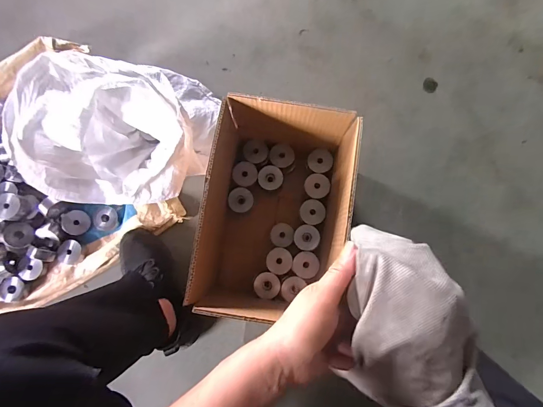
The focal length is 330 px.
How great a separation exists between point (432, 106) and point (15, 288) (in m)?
0.949

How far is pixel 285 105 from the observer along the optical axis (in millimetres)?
478

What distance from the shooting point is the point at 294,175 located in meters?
0.668

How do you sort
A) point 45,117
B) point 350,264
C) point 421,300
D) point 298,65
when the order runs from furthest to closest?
point 298,65 > point 45,117 > point 350,264 > point 421,300

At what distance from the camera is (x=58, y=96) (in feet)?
1.459

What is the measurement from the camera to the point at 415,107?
72.7 cm

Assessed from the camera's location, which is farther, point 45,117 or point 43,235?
point 43,235

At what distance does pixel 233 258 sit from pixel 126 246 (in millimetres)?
215

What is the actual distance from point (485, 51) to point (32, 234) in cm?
105.6

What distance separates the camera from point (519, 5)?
785mm

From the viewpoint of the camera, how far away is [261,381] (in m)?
0.244

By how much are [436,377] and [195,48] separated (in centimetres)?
75.8

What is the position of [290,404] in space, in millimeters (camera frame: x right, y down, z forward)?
(38, 412, 666)

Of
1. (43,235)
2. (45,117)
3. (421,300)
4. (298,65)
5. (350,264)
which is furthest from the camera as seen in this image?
(298,65)

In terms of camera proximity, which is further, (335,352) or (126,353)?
(126,353)

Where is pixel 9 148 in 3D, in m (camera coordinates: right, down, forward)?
(-0.379, -0.079, 0.471)

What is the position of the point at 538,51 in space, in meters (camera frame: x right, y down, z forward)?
(0.615, -0.350, 0.750)

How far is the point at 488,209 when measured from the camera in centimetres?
69.4

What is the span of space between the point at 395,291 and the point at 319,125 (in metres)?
0.314

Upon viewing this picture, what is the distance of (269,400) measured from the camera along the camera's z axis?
0.827 ft

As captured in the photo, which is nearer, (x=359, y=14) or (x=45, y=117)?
(x=45, y=117)

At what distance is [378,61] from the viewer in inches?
29.04

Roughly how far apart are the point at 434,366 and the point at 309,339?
8.9 centimetres
